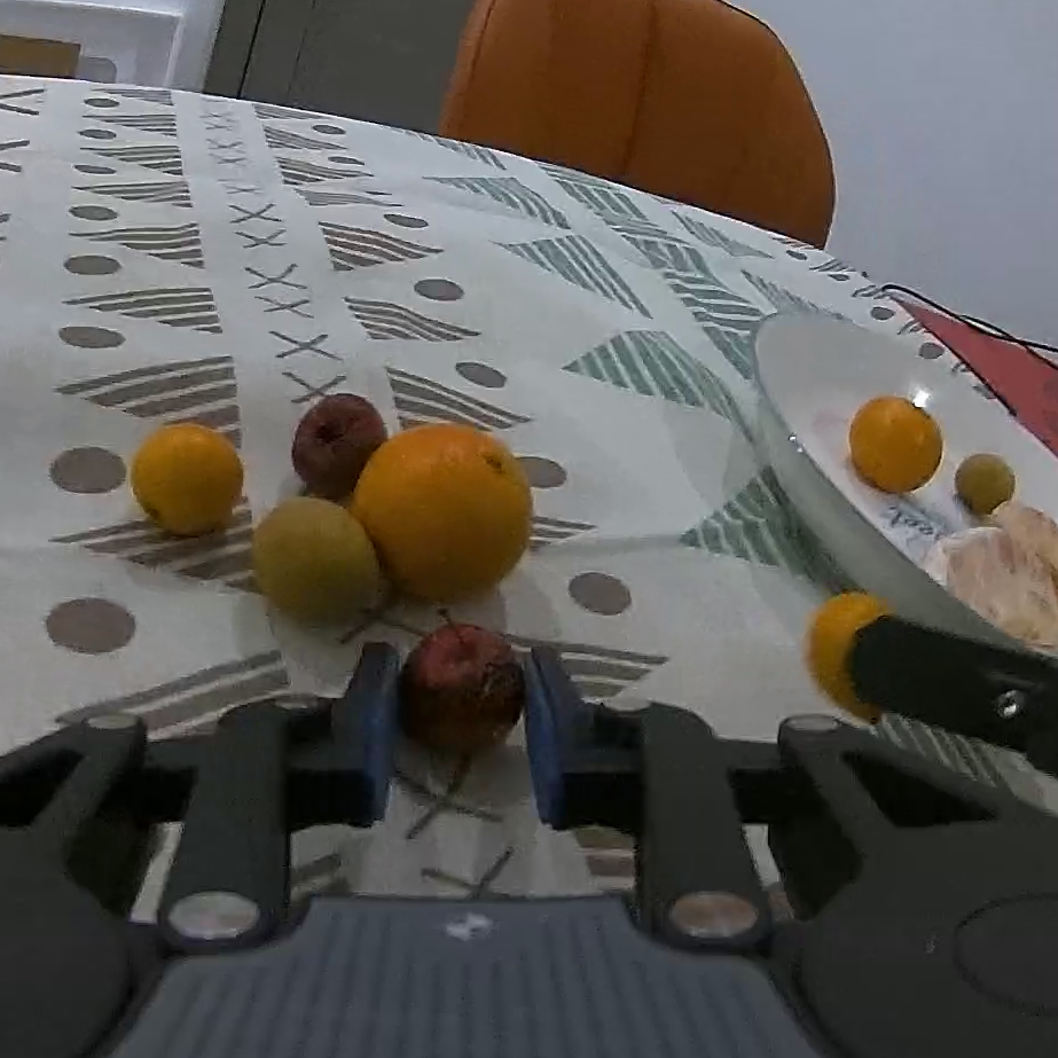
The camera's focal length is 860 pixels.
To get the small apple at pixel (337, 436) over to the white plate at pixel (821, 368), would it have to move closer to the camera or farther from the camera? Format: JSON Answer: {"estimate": "farther"}
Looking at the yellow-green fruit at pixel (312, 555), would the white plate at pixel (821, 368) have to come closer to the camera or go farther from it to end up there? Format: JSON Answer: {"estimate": "closer"}
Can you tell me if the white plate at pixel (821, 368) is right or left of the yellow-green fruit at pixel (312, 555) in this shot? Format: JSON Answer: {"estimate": "right"}
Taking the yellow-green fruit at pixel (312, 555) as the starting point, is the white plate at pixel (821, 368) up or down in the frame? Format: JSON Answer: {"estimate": "up"}
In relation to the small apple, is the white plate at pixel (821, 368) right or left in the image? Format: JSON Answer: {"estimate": "right"}
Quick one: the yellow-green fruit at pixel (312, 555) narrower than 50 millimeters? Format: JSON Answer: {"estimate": true}
